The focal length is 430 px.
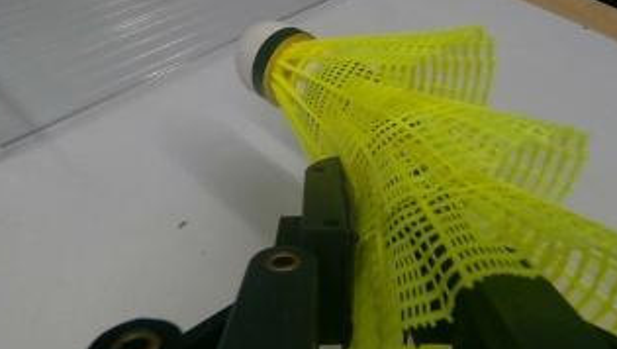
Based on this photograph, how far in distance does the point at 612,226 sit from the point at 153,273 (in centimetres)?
18.0

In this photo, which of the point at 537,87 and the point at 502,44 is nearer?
the point at 537,87

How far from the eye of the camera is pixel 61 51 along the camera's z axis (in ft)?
0.709

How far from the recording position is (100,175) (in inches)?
6.78

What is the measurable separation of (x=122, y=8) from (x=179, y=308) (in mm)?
183

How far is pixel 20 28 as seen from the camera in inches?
8.89

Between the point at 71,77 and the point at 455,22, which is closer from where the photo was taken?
the point at 71,77

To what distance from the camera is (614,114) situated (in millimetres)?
215

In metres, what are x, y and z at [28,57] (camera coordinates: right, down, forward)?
(-0.136, -0.057, 0.212)

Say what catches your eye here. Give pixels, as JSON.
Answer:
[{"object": "yellow shuttlecock", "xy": [424, 157]}]

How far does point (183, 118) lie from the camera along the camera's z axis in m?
0.194

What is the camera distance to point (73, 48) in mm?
218

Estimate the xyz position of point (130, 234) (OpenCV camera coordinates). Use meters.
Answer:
(-0.064, 0.021, 0.156)

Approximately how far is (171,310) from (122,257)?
0.027 metres

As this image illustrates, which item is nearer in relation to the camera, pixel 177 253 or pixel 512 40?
pixel 177 253

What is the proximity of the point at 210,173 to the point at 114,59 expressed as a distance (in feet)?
0.291

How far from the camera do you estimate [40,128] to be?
0.185 meters

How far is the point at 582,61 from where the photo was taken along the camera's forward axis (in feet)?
0.795
